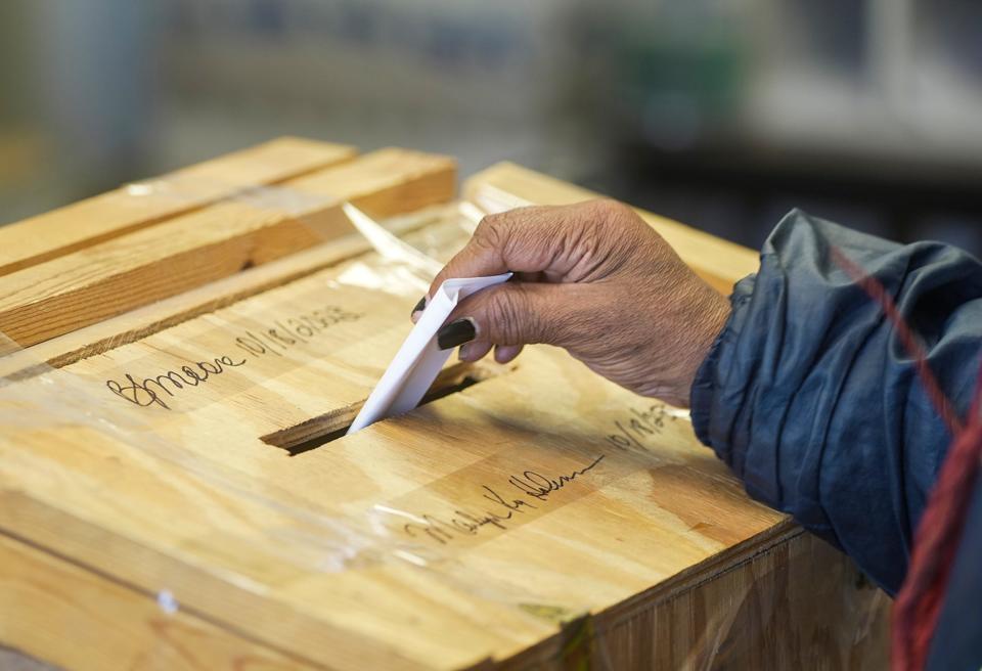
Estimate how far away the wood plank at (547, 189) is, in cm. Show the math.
Edges: (475, 174), (747, 275)
Physical span ~ 15.0 cm
Span in the image = sqrt((747 - 475)**2 + (275 - 174)**2) = 290 px
Focal length ~ 2850 px
Distance from the camera = focal length * physical span / span in the image = 2850 * 15.0 / 290 = 147.4 cm
